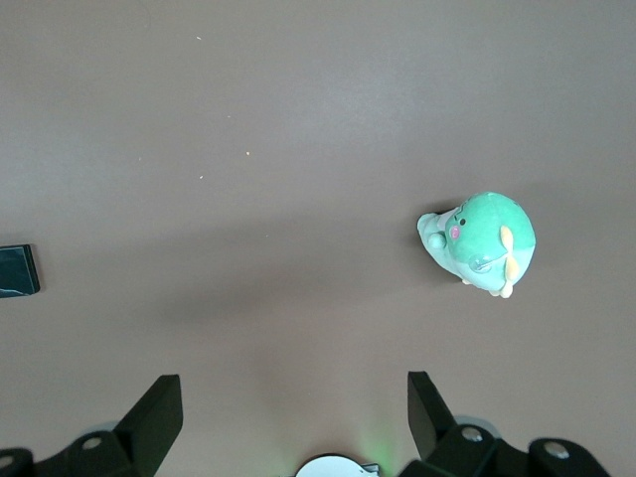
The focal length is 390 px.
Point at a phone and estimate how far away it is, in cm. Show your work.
Pixel: (18, 270)
Opposite edges: (20, 244), (20, 295)
Apparent size = 295 - 244 = 51 px
Actual size ≈ 8.6 cm
Depth = focal length × actual size / apparent size = 390 × 8.6 / 51 = 65.8 cm
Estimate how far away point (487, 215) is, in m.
0.454
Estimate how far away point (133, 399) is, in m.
0.691
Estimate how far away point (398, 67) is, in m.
0.570
